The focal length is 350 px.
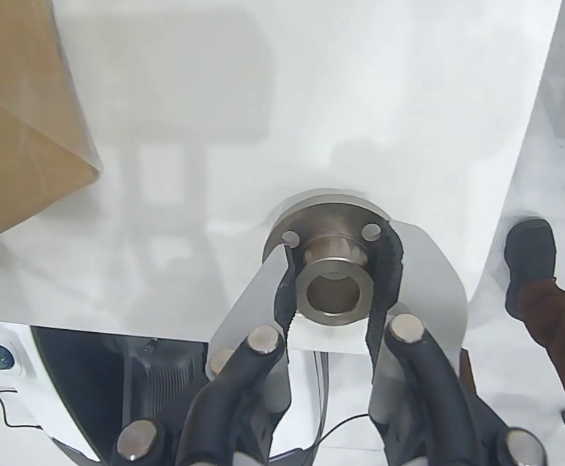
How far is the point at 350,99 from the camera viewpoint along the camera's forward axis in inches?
4.74

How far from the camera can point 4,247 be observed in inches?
6.95

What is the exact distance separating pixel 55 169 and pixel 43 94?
0.025 m

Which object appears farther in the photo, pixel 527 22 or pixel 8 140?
pixel 8 140

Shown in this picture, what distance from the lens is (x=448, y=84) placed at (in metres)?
0.111

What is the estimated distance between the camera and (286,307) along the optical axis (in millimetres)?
107

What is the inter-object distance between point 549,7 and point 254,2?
0.091m

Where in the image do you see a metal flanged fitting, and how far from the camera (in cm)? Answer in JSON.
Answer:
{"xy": [327, 235], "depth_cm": 12.2}

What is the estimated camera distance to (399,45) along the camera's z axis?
0.360ft

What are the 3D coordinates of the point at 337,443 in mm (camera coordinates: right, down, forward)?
(175, 723, 1143)

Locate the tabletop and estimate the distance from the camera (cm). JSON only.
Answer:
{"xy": [321, 26], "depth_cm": 11.3}

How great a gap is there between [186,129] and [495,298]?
3.003 feet

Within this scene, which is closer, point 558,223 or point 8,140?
point 8,140

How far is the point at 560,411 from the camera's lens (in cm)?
95.2

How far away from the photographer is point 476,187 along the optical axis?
0.124 m

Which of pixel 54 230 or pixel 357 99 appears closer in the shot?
pixel 357 99

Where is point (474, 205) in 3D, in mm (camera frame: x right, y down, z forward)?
(73, -11, 127)

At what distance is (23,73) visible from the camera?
123mm
